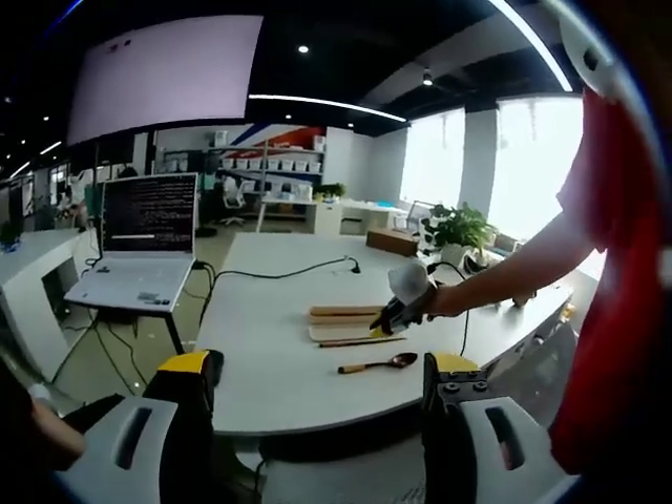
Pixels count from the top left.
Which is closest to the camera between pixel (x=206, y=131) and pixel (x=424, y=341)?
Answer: pixel (x=424, y=341)
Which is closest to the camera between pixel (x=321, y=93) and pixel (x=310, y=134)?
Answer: pixel (x=321, y=93)
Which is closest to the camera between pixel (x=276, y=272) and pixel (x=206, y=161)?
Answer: pixel (x=276, y=272)
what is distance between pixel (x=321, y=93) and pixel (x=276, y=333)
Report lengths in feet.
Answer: about 15 feet
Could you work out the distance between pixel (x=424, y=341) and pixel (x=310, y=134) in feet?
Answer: about 17 feet
